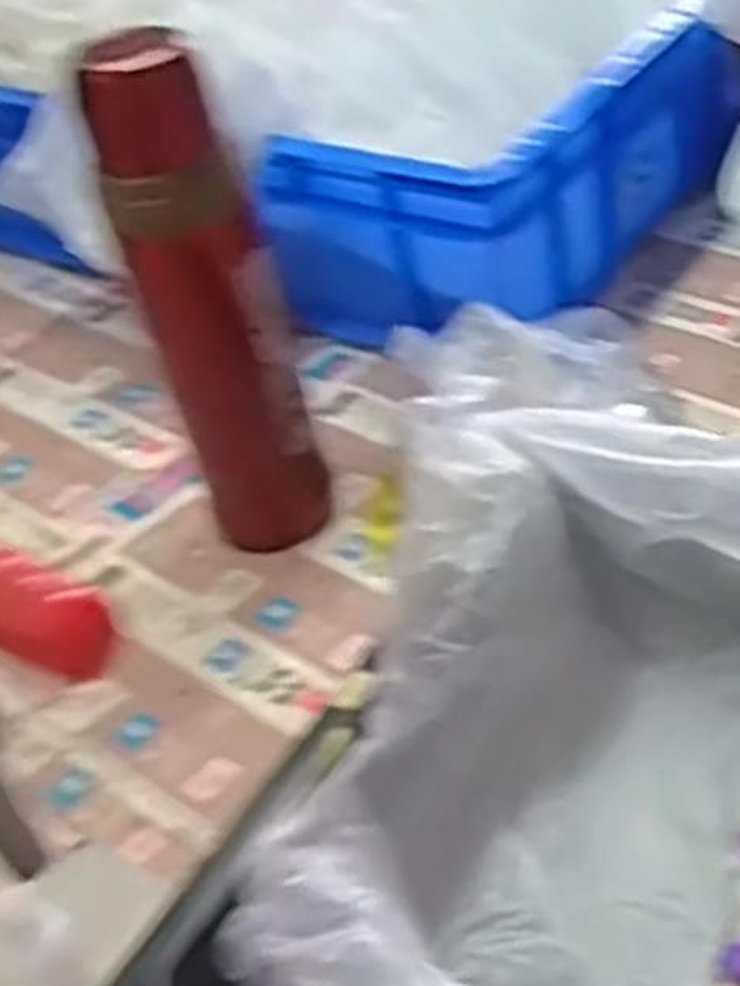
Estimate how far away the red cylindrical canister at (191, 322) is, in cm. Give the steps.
Edges: (115, 34), (297, 545)
True size ~ 27.7 cm
Size in the image = sqrt((297 - 115)**2 + (545 - 34)**2) = 542 px
Focal length ~ 1240 px
Depth = focal length * true size / size in the image = 1240 * 27.7 / 542 = 63.4 cm
